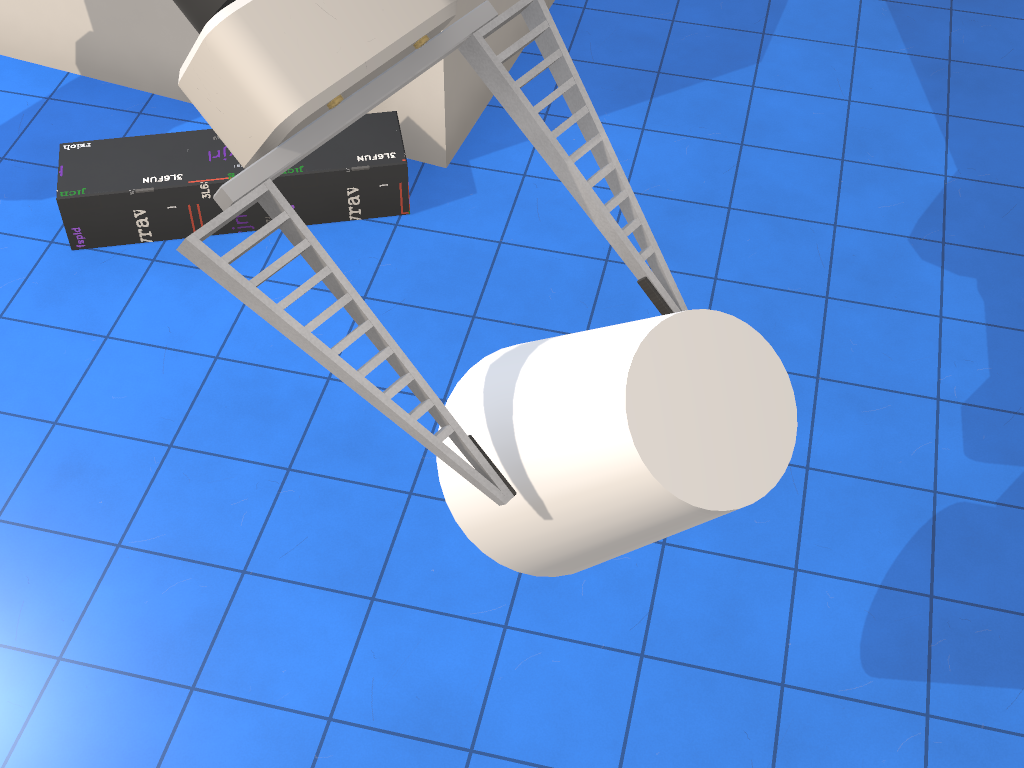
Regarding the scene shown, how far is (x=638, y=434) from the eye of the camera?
14.18 inches

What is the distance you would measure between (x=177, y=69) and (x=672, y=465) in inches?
21.83

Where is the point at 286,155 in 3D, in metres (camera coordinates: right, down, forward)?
(-0.063, -0.064, 0.381)

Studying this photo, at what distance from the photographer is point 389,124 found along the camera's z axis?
0.760 metres

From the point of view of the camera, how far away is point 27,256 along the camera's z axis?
2.424 ft

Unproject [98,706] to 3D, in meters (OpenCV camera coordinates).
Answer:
(-0.169, 0.132, 0.560)

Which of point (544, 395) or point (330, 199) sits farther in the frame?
point (330, 199)

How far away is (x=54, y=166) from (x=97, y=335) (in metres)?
0.145

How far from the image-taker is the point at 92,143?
2.444 ft

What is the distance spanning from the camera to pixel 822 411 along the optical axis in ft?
2.206

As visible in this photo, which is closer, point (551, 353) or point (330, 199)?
point (551, 353)

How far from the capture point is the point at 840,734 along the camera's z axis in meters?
0.556

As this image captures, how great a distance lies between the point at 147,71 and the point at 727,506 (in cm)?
58.0

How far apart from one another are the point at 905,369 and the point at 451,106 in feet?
0.946

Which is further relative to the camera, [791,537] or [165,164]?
[165,164]

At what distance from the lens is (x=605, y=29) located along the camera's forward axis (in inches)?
35.07

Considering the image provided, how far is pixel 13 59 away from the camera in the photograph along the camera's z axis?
0.859m
